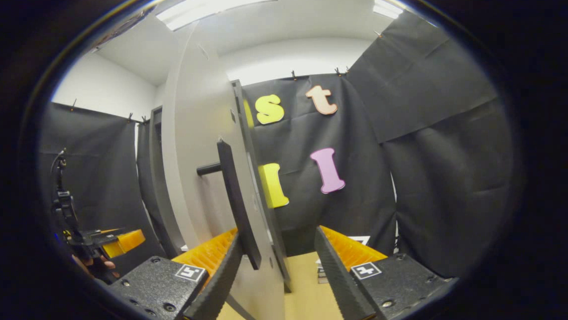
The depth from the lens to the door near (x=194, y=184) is 11.2cm.
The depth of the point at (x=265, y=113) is 91.8cm.
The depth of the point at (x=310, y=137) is 83.7cm.
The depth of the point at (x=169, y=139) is 9.7cm.
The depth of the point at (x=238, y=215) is 11.3cm.
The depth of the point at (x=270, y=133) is 88.8cm.
